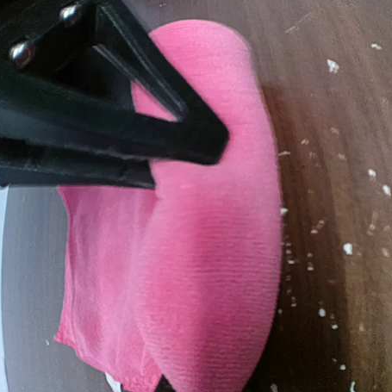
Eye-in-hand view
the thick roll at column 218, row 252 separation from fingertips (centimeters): 4.8
